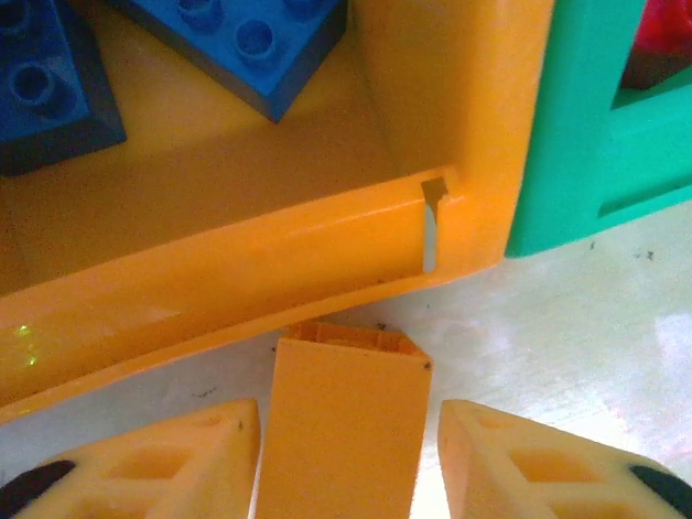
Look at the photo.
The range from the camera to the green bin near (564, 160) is 0.070 meters.
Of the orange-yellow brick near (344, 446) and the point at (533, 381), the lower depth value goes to the orange-yellow brick near (344, 446).
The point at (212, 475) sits 0.064 meters from the camera.
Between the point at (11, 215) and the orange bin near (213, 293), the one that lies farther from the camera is the point at (11, 215).
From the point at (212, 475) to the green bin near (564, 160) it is 0.074 meters.
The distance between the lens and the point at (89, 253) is 0.111 meters.
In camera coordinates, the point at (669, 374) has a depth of 0.121 meters.
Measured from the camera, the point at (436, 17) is 0.061 meters away.
